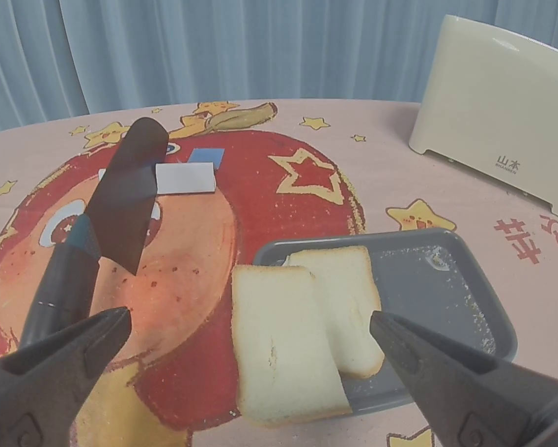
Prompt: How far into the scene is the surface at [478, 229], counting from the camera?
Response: 0.201 m

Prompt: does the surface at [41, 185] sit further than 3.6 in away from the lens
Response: Yes

